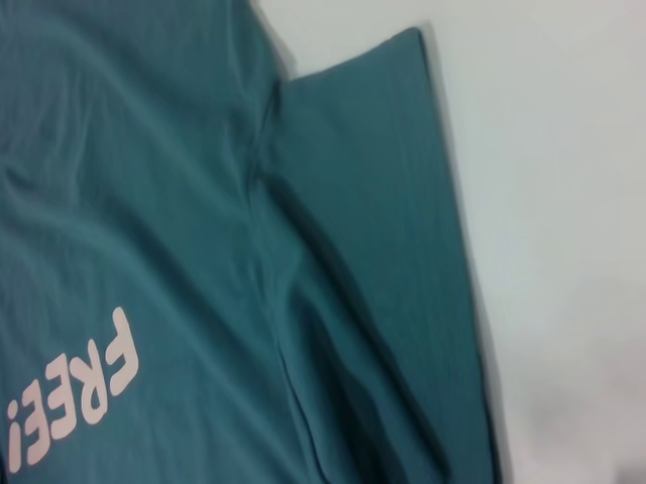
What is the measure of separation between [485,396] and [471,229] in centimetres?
6.1

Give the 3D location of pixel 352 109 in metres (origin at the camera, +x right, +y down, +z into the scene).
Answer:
(0.011, -0.061, 0.274)

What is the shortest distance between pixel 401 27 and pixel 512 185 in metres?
0.09

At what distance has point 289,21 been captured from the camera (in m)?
0.31

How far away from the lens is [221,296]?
31.1 centimetres

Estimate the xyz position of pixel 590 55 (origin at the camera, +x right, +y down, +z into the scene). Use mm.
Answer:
(88, -64, 208)

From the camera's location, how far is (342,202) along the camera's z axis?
0.891ft

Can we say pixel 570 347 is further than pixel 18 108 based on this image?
No

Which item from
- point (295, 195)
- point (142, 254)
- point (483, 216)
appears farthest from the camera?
point (142, 254)

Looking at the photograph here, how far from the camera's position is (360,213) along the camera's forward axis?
26.4cm

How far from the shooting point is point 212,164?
0.33 meters

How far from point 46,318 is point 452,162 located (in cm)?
32.6

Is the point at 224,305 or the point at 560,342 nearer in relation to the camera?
the point at 560,342

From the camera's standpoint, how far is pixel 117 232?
38.1cm

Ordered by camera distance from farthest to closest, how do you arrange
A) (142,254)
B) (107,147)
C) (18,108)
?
(18,108)
(107,147)
(142,254)

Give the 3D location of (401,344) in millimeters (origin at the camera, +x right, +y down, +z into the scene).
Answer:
(29, 40, 244)

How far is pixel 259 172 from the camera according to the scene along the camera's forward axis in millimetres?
303

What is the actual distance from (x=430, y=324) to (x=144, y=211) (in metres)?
0.20

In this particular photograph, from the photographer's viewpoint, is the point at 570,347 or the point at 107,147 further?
the point at 107,147

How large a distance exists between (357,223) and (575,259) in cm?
9.3

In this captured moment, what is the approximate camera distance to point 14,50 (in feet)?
1.74

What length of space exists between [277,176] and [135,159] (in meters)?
0.13

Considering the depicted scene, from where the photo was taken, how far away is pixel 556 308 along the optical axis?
0.681ft
